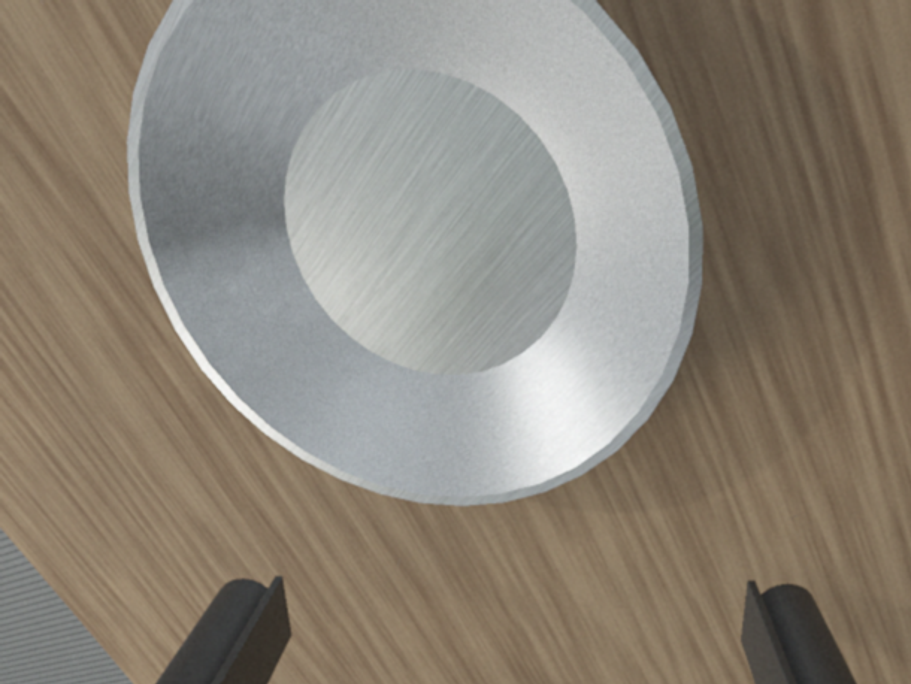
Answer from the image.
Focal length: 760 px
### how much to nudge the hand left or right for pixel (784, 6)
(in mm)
57 millimetres to the right

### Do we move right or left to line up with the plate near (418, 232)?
left

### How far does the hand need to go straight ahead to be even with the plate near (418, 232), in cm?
approx. 6.0 centimetres

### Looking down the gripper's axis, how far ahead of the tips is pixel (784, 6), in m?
approx. 0.040 metres

